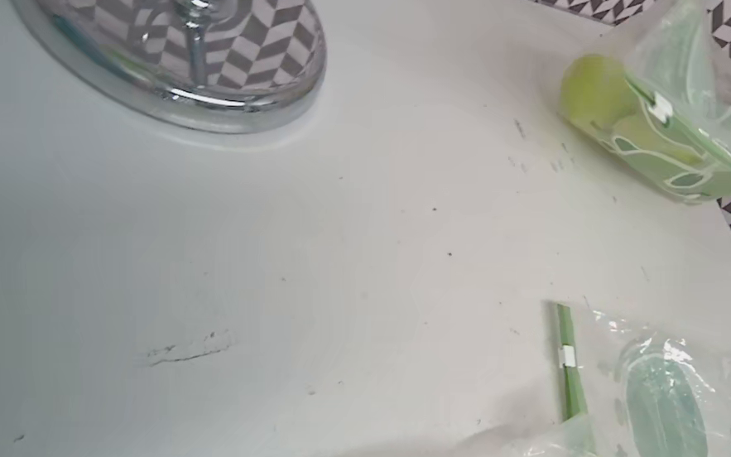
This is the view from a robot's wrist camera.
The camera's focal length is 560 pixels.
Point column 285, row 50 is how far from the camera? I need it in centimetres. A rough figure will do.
About 39 centimetres.

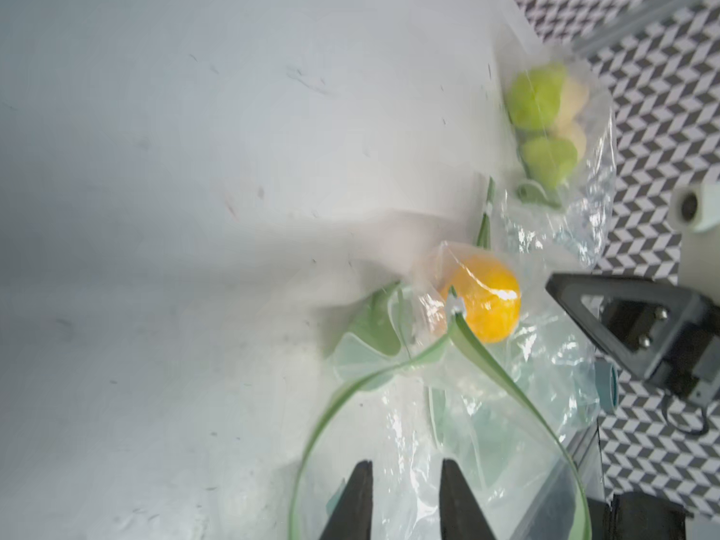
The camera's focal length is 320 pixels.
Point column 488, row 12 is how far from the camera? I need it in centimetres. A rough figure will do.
About 50 centimetres.

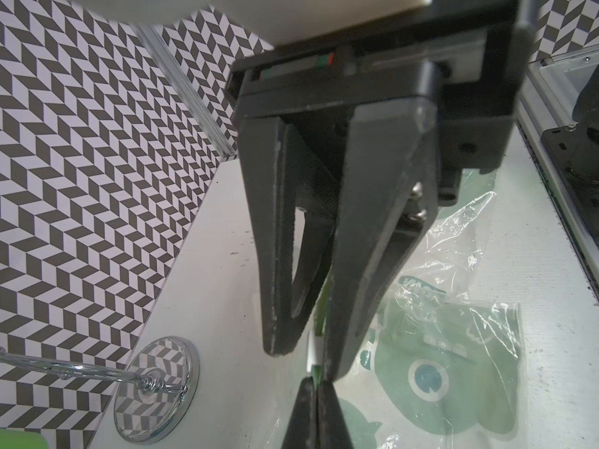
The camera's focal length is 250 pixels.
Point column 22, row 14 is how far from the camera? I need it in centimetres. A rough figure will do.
About 38 centimetres.

